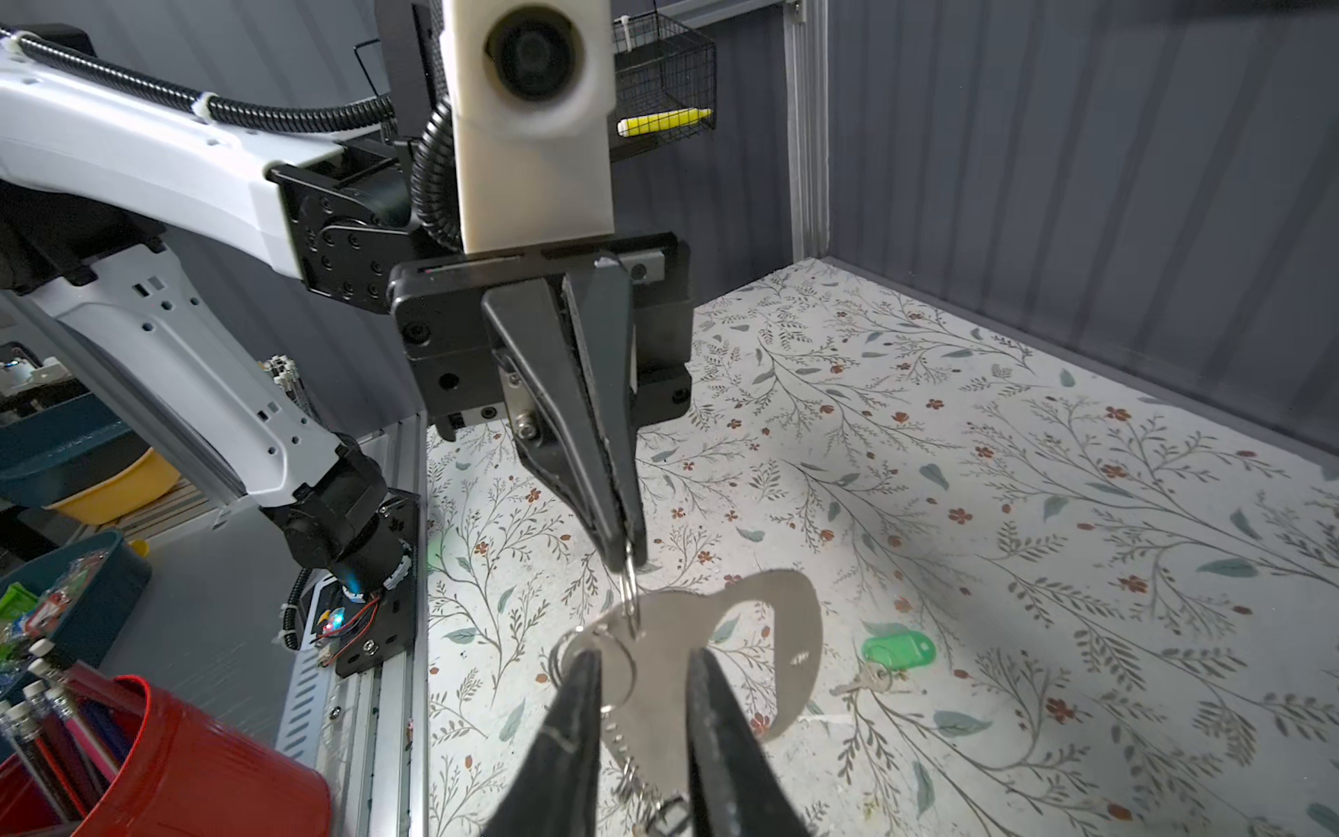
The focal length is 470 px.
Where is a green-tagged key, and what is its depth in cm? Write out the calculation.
Position in the image: (899, 652)
Edges: (864, 658), (933, 645)
Size in the image = √((933 − 864)² + (658 − 645)²) = 70 px
Physical size ≈ 5.1 cm
Distance = focal length × physical size / size in the image = 470 × 5.1 / 70 = 34.2 cm
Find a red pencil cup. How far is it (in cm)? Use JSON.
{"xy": [202, 782], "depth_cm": 26.9}
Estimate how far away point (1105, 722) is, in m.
0.281
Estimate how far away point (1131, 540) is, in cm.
35.4
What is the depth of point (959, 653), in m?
0.326
